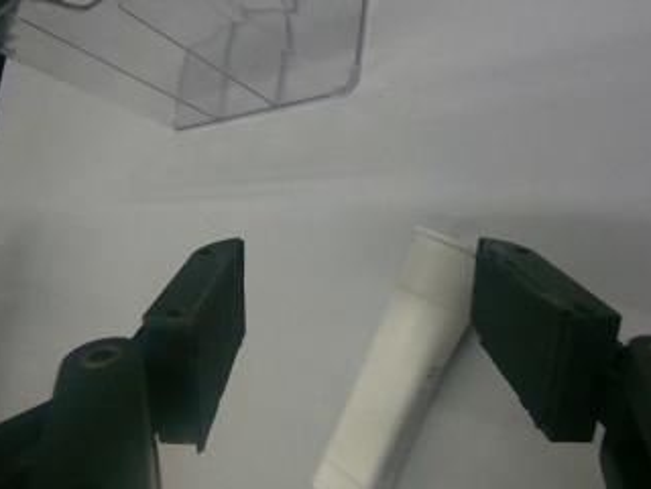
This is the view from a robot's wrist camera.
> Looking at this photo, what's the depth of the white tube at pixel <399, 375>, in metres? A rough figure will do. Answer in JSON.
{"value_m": 0.15}
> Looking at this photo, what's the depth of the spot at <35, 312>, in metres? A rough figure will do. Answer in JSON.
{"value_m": 0.32}
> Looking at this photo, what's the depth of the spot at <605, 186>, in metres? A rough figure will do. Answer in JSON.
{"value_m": 0.13}
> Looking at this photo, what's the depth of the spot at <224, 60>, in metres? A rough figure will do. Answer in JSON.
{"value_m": 0.17}
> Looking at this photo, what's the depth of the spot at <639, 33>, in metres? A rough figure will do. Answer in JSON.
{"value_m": 0.13}
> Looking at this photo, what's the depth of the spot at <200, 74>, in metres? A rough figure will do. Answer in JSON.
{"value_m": 0.18}
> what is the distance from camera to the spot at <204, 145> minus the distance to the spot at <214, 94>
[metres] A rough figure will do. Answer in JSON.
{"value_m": 0.04}
